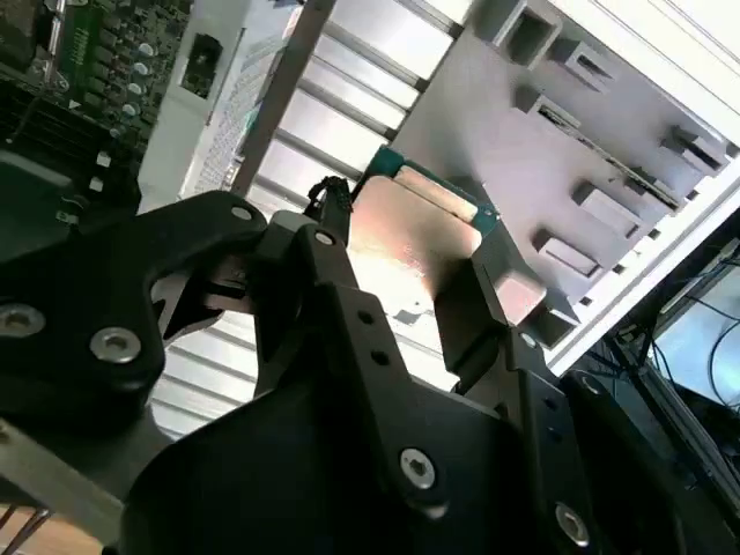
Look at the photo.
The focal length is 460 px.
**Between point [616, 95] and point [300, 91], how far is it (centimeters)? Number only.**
22.3

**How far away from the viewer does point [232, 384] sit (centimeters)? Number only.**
46.8

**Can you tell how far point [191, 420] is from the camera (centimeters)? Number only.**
49.3

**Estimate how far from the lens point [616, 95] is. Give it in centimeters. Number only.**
32.1

